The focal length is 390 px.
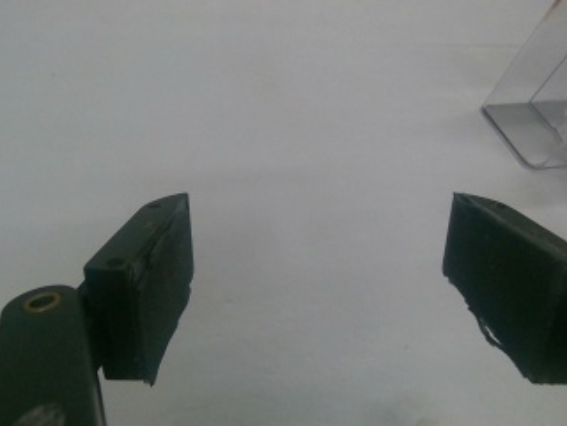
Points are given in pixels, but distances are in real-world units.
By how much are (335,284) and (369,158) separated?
0.272 feet

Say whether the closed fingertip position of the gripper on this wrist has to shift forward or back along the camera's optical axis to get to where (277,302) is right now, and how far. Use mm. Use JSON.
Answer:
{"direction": "forward", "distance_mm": 46}

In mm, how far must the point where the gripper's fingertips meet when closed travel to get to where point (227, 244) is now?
68

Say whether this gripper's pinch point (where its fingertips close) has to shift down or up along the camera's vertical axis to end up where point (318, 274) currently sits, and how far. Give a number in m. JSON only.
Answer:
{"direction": "down", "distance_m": 0.025}

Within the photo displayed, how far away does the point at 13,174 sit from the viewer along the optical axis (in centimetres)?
17.4

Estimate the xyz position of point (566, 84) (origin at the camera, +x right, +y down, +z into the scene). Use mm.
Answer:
(148, -68, 202)

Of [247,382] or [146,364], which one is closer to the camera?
[146,364]

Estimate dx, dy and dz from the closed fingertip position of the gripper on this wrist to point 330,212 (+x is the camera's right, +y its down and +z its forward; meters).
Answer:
(0.014, -0.002, 0.078)

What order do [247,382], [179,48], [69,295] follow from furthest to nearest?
[179,48]
[247,382]
[69,295]

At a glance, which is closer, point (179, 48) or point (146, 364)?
point (146, 364)

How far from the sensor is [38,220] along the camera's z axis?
0.532ft

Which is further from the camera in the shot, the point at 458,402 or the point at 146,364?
the point at 458,402

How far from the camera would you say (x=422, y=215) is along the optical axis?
19.7 cm

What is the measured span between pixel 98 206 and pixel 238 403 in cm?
10.3

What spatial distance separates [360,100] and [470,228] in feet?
0.561

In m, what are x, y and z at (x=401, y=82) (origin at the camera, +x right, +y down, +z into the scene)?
(0.081, -0.090, 0.266)

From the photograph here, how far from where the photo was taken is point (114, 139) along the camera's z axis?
195mm

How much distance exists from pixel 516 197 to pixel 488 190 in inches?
0.65

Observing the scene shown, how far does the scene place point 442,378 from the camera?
0.490 feet

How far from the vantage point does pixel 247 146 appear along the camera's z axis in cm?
20.7

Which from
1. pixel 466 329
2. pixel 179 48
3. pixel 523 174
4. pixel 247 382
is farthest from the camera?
pixel 179 48

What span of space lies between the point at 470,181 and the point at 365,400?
13.8 cm

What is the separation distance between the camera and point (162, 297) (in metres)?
0.079

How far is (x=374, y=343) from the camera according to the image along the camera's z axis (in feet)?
0.504

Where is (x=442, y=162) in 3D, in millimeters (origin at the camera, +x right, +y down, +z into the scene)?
(92, -29, 223)

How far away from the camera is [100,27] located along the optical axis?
251mm

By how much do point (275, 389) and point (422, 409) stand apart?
5.5cm
